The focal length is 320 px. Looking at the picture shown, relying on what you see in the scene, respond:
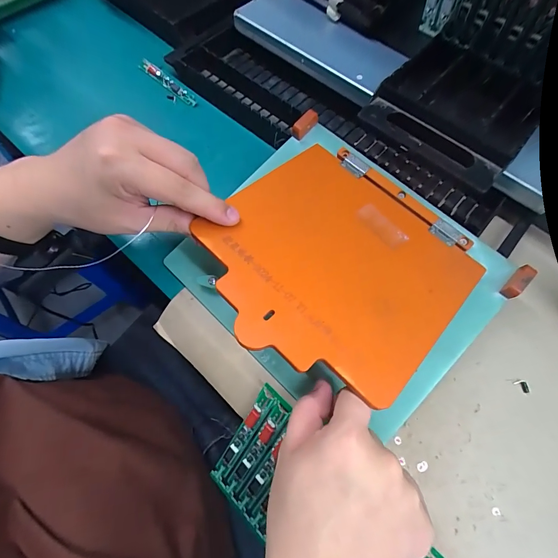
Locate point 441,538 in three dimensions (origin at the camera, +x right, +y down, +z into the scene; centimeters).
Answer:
(12.3, 19.6, 24.4)

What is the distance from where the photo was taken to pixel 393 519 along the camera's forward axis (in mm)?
179

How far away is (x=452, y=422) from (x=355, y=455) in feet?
0.456

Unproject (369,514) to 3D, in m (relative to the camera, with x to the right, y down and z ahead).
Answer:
(0.050, 0.129, 0.177)

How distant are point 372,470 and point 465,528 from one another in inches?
5.40

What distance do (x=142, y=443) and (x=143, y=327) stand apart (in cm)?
21.4

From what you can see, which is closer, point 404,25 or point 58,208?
point 58,208

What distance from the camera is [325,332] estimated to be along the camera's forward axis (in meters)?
0.229

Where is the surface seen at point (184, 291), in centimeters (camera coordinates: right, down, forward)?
(-9.3, 1.2, 31.8)

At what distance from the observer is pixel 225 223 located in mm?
253

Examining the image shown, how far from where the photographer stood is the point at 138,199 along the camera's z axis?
0.819 ft

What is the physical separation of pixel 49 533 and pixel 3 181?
25.8 centimetres

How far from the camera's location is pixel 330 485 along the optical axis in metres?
0.185

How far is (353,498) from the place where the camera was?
0.592ft

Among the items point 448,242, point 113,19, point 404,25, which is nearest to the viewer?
point 448,242

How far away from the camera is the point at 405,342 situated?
0.236 m

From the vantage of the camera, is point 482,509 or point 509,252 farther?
point 509,252

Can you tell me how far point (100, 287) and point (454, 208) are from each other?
3.046ft

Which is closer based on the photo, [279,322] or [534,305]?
[279,322]

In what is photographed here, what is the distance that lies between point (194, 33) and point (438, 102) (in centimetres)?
33.8

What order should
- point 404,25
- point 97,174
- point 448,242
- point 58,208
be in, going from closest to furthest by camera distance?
point 97,174, point 58,208, point 448,242, point 404,25

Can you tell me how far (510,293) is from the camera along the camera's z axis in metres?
0.271

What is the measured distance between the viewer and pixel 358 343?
23.0 cm
